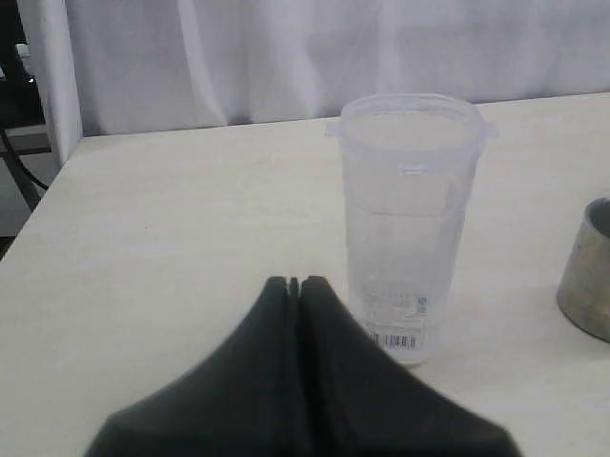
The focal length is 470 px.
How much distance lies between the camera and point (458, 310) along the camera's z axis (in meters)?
0.360

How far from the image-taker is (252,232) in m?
0.456

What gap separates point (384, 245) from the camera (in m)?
0.266

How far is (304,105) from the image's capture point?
2.185 ft

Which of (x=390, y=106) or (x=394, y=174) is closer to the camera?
(x=394, y=174)

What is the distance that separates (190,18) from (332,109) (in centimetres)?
22.5

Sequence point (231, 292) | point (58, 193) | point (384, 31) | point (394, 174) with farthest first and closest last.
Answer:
point (384, 31)
point (58, 193)
point (231, 292)
point (394, 174)

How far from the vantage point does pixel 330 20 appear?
0.608 m

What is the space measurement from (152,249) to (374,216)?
25.9 cm

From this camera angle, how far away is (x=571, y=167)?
0.530 meters

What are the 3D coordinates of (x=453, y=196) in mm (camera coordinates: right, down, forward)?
(78, -5, 244)

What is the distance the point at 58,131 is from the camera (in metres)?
0.602

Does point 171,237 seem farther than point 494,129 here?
No

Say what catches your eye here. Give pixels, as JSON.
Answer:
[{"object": "clear plastic container", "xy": [407, 224]}]

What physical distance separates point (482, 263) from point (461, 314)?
2.62 inches

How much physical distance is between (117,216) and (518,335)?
1.271 ft

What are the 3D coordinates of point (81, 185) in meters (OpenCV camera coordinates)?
(-0.257, -0.025, 0.548)

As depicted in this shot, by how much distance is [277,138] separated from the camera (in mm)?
627
